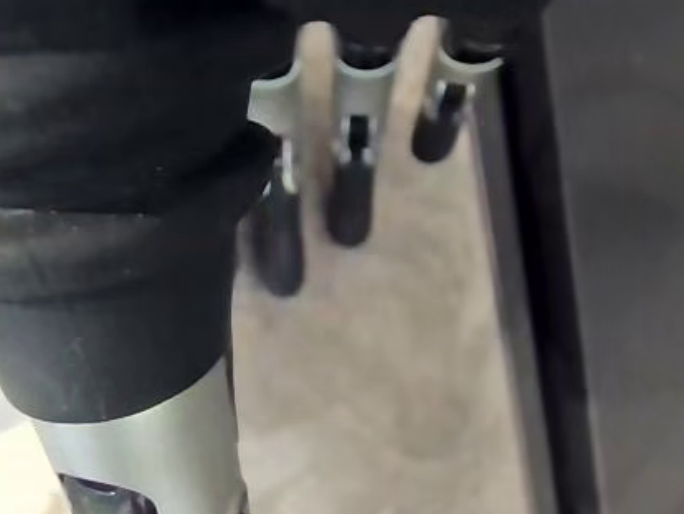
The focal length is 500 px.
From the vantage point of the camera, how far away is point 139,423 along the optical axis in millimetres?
71

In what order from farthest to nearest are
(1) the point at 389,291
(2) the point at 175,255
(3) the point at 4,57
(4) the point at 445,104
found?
(1) the point at 389,291 > (4) the point at 445,104 > (2) the point at 175,255 > (3) the point at 4,57

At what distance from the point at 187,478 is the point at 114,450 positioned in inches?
0.53

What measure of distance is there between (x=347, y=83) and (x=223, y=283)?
9.2cm

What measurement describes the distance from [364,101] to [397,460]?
5.55 inches

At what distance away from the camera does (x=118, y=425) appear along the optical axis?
69 millimetres

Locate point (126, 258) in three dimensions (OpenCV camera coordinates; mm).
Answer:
(-25, 0, 56)

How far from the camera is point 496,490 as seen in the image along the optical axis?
240mm

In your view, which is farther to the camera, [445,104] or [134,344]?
[445,104]

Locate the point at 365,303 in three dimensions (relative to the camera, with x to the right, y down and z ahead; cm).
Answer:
(0.9, 1.8, 20.0)

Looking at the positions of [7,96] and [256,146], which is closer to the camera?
[7,96]

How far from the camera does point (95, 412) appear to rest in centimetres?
6.7

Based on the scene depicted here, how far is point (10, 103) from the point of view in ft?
0.135

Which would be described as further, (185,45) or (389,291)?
(389,291)

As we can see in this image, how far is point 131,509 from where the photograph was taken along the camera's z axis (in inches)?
3.01

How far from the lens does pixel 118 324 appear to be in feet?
0.201

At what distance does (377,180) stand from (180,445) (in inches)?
5.23

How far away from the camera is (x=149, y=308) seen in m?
0.062

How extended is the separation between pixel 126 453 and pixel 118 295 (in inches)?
1.08

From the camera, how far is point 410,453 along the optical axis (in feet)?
0.689

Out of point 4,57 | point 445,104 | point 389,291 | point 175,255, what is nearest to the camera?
point 4,57

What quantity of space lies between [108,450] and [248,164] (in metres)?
0.045

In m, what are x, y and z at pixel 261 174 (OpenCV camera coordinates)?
(-0.011, -0.011, 0.068)
